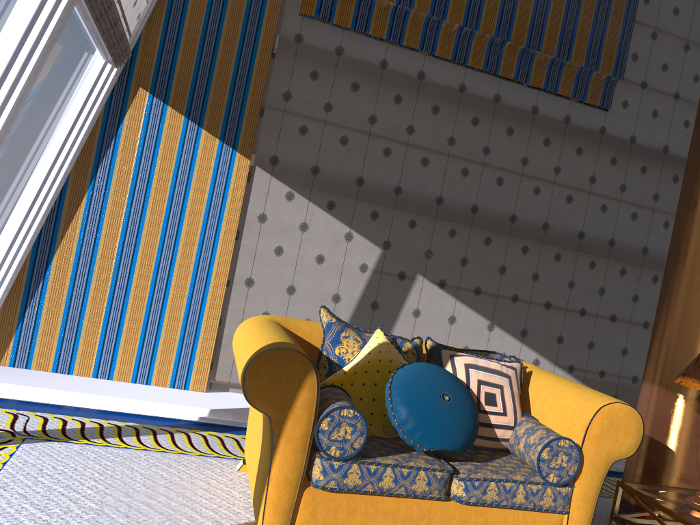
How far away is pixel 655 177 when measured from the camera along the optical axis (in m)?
5.28

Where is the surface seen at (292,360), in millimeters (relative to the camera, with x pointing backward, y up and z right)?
(-2352, -356, -275)

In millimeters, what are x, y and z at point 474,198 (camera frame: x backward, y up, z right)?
(-4837, 561, 885)

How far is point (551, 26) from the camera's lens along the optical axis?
476 cm

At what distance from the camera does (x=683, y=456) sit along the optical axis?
3.34m

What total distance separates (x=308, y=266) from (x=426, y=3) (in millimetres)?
2124

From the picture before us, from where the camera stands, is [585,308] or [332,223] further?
[585,308]

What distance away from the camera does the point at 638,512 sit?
316 cm

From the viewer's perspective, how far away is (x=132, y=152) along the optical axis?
4107 millimetres

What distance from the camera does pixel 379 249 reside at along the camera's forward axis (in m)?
4.65

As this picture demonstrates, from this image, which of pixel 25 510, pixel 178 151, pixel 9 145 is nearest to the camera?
pixel 25 510

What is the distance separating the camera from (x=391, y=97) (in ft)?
15.1

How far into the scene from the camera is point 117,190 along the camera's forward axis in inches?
161

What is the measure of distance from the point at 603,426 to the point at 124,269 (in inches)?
123

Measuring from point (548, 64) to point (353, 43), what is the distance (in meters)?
1.60

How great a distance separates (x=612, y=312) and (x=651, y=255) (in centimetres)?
62

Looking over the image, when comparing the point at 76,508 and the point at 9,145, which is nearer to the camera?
the point at 76,508

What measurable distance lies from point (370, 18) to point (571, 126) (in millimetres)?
1892

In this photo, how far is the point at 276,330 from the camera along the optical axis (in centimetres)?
278

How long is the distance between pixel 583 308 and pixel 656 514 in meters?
2.23

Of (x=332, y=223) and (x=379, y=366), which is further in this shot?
(x=332, y=223)

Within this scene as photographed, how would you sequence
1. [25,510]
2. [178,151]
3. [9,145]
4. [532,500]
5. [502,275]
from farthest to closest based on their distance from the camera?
[9,145], [502,275], [178,151], [532,500], [25,510]

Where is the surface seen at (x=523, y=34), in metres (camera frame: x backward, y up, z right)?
(-4.70, 1.82, 1.25)
